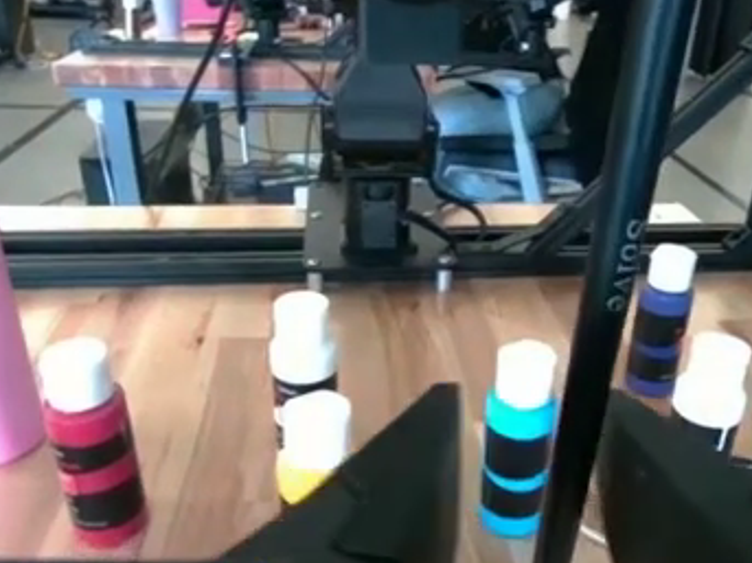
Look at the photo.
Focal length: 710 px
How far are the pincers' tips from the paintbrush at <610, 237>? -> Distance from the fingertips to the paintbrush at <610, 237>: 4 cm.
